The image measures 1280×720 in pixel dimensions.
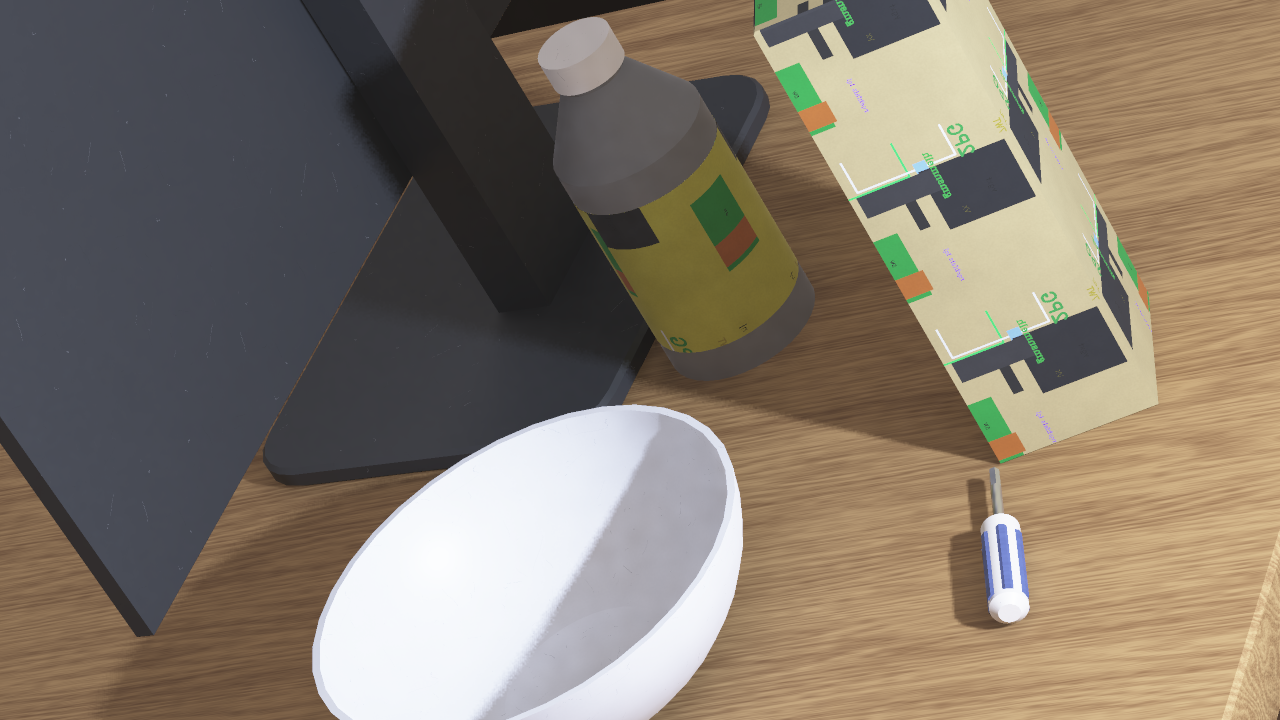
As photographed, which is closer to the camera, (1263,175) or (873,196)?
(873,196)

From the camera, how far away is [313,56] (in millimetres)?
2188

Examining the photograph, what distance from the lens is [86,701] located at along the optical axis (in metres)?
2.21

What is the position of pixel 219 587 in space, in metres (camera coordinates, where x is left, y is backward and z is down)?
(0.166, -2.232, 0.090)

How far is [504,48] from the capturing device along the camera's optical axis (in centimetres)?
245.1

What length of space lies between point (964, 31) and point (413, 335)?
0.40 m

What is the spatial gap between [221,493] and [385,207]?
16.2 centimetres

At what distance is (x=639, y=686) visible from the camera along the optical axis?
197.8 centimetres

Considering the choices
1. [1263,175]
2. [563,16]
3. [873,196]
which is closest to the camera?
[873,196]

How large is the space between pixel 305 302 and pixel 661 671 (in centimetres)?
26.4

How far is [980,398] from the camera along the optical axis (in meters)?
2.03

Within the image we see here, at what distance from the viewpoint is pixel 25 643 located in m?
2.27

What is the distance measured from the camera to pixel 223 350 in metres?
2.12

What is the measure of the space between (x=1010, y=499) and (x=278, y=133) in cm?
33.1

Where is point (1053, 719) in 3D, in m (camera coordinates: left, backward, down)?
(-0.141, -1.927, 0.122)

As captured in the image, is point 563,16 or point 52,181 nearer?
point 52,181

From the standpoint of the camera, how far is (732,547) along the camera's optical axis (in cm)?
200.2

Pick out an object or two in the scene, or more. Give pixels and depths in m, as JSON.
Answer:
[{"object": "bowl", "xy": [542, 578], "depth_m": 2.108}, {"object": "screwdriver", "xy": [1003, 560], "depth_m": 1.982}]
